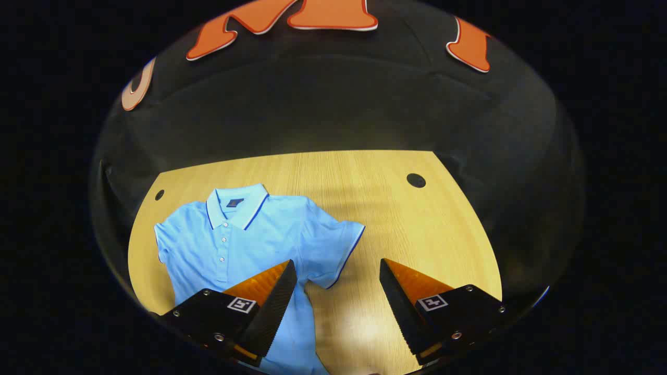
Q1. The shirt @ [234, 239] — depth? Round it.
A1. Approx. 29cm

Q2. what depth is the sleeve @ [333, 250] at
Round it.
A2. Approx. 28cm

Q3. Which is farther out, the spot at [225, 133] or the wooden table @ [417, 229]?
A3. The spot at [225, 133]

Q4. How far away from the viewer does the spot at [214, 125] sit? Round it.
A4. Approx. 33cm

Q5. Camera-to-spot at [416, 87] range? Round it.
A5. Approx. 27cm

